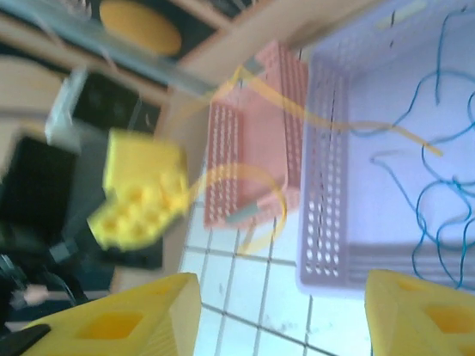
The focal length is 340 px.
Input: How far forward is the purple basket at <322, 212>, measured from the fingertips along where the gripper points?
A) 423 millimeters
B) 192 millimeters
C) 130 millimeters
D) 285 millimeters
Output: D
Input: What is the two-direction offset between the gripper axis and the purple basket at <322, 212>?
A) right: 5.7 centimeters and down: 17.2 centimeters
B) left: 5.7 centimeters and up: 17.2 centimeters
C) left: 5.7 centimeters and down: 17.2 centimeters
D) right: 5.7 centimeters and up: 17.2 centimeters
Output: A
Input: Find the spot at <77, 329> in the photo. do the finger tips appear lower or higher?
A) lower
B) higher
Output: B
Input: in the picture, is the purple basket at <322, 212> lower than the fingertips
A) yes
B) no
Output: B
